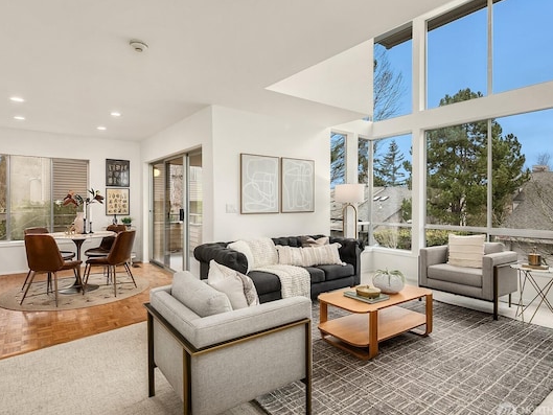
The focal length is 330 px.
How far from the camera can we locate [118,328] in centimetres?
320

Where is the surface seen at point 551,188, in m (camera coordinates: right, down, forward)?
(3.39, -0.24, 4.24)

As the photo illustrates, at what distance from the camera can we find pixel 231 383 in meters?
1.65

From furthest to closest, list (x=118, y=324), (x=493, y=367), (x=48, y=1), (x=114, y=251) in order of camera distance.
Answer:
(x=114, y=251), (x=118, y=324), (x=493, y=367), (x=48, y=1)

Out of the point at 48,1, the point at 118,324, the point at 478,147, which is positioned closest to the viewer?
the point at 48,1

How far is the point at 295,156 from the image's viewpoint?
501cm

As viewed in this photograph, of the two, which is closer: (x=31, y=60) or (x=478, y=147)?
(x=31, y=60)

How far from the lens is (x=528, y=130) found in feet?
14.5

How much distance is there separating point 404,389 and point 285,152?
3.42 metres

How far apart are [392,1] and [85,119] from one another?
15.0 feet

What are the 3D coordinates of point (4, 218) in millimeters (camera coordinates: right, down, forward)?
(-4754, 200, 5426)

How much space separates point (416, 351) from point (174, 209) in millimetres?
4160

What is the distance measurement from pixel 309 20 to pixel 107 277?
4.65 m

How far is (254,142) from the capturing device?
4539 mm

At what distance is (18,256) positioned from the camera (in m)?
5.45

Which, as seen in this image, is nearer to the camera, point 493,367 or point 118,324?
point 493,367

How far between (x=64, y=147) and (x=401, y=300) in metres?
6.13

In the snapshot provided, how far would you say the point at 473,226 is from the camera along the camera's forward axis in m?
4.94

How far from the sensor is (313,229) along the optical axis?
17.3ft

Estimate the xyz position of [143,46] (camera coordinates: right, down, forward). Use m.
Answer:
(-1.08, -1.30, 2.56)

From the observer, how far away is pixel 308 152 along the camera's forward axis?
5.19 meters

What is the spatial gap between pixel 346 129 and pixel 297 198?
5.59 ft

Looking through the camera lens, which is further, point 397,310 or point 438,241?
point 438,241
